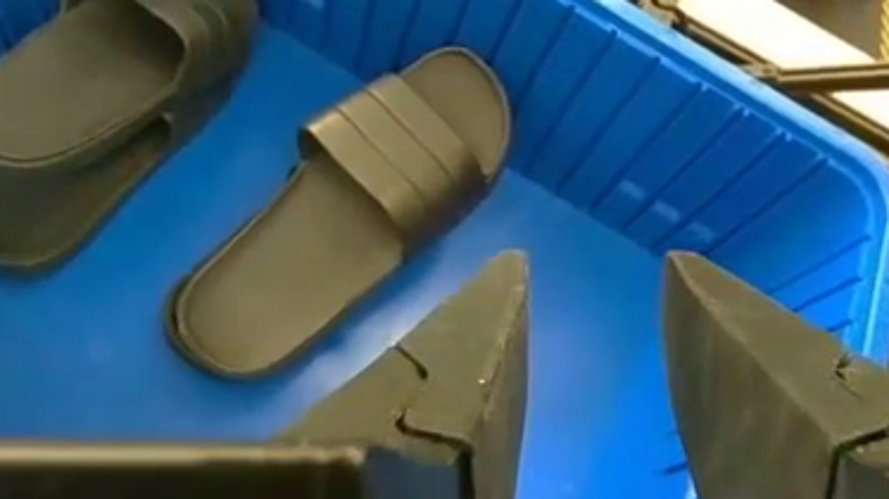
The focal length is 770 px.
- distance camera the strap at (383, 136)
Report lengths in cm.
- 47.3 centimetres
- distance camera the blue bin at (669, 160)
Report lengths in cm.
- 55.7 centimetres
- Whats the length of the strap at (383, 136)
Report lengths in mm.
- 101 millimetres
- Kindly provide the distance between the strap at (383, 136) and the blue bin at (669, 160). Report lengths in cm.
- 20.7 centimetres
